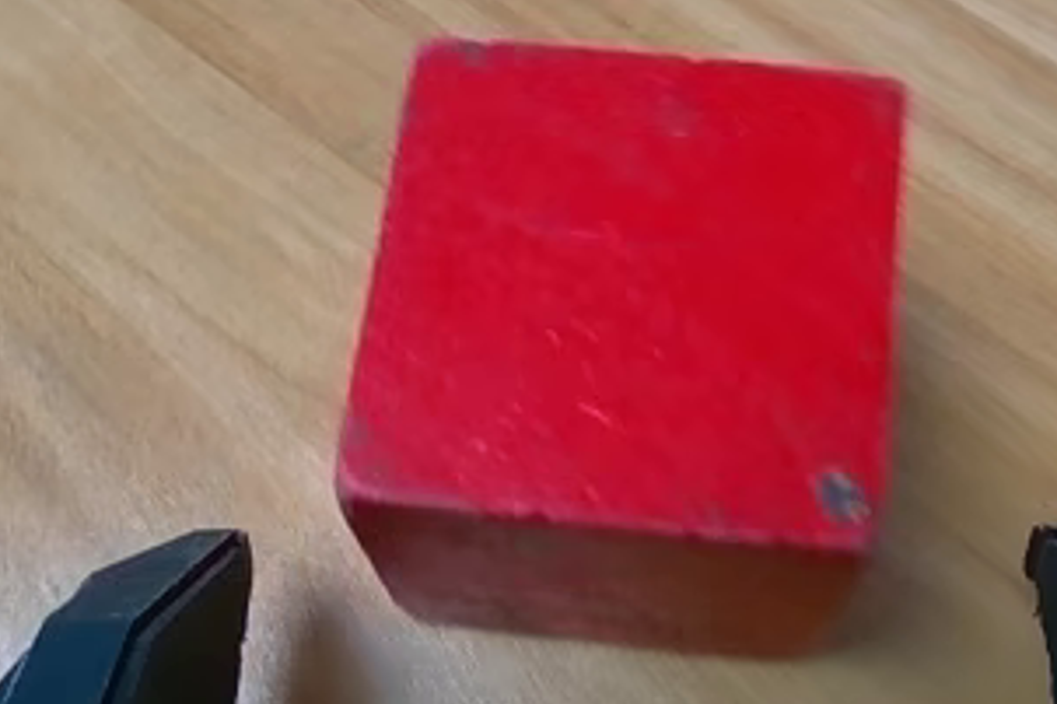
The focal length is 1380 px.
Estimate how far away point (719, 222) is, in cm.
10.7
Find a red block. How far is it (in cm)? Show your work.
Location: (621, 408)
Edge pixels: (366, 321), (892, 372)
Apparent size = √((892 - 366)² + (372 - 321)²) = 528 px
True size ≈ 4.0 cm
Depth = focal length × true size / apparent size = 1380 × 4.0 / 528 = 10.5 cm
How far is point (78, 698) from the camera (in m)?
0.09
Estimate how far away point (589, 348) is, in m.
0.10
